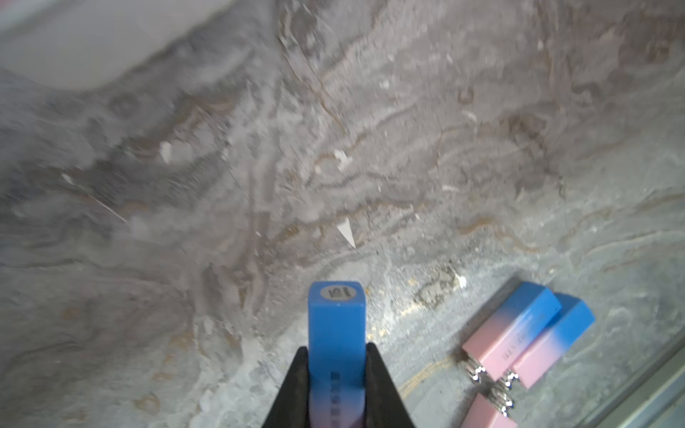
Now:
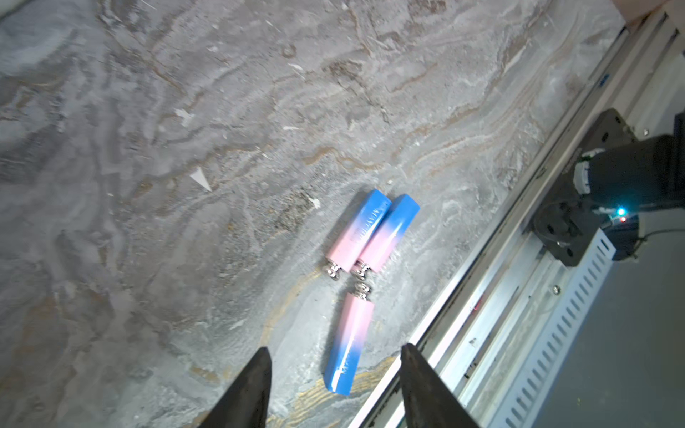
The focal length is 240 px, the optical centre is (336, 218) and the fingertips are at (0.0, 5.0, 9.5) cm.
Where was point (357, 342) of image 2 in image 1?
out of view
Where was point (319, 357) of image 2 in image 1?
out of view
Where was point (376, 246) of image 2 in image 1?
[535, 357]
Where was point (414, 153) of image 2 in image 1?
[587, 240]
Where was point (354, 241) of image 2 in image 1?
[511, 346]
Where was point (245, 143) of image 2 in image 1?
[399, 199]
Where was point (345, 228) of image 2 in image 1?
[490, 319]
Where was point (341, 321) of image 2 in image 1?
[465, 424]
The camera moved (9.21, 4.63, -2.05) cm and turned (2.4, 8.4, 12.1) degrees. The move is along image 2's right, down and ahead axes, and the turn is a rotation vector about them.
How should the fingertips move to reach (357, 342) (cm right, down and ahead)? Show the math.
Match in image 1: out of view, so can't triangulate
Depth ≈ 18.7 cm
Right of the camera ≈ 1.7 cm
Down from the camera ≈ 9.0 cm
Offset = (right, down, depth) − fingertips = (1.7, 9.0, 18.7) − (0.0, 5.0, 9.5) = (1.7, 4.0, 9.2) cm
Between the fingers? no
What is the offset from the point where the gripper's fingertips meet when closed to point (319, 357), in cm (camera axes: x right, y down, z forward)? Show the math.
Match in image 1: out of view, so can't triangulate
Depth ≈ 19.8 cm
Right of the camera ≈ -1.3 cm
Down from the camera ≈ 10.7 cm
Offset = (right, down, depth) − fingertips = (-1.3, 10.7, 19.8) − (0.0, 5.0, 9.5) = (-1.3, 5.7, 10.3) cm
Between the fingers? no
